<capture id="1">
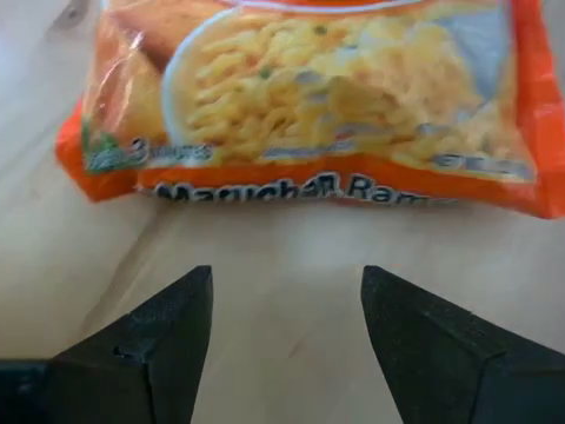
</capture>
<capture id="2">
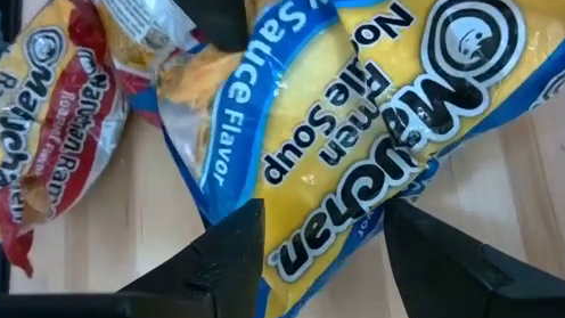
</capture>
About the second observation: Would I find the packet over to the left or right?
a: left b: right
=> a: left
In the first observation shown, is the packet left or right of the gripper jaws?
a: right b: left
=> a: right
